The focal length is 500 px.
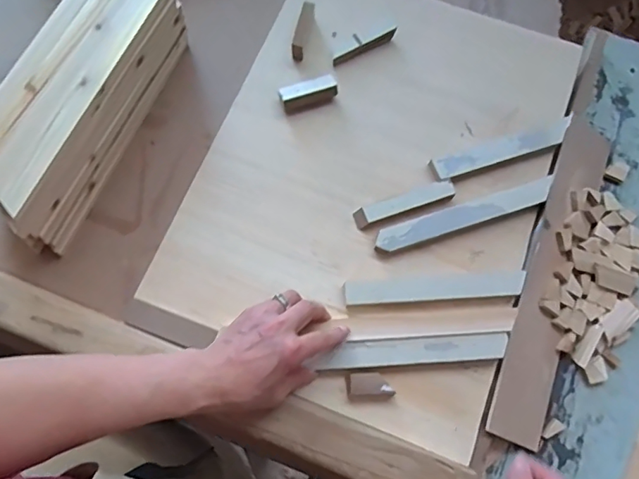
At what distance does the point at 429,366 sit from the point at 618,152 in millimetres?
425

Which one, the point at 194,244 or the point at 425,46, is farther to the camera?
the point at 425,46

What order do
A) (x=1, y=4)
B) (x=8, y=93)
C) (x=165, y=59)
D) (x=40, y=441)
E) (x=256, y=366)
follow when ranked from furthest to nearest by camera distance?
(x=1, y=4) > (x=165, y=59) > (x=8, y=93) > (x=256, y=366) > (x=40, y=441)

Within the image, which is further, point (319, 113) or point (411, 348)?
point (319, 113)

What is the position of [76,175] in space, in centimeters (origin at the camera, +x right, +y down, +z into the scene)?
(-28.7, -7.6, 58.7)

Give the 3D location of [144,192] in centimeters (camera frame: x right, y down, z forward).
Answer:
(-22.6, -6.1, 64.3)

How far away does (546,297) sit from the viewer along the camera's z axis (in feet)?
2.02

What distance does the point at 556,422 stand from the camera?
0.59 m

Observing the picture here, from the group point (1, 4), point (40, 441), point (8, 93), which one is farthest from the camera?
point (1, 4)

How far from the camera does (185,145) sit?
66.2cm

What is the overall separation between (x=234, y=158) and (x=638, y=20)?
1.76 m

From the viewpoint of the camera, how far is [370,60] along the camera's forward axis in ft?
2.31

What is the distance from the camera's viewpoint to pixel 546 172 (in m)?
0.64

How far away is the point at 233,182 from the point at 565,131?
0.44 metres

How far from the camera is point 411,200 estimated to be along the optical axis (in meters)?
0.62

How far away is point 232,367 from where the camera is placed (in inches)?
18.65

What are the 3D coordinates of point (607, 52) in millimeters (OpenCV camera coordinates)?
(439, -285, 757)

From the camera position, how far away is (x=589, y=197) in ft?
2.18

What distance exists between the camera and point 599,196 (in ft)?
2.20

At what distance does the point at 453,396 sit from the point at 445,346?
56mm

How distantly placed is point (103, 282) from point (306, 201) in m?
0.27

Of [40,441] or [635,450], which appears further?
[635,450]

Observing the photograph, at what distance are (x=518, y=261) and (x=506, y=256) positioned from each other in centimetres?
1.5
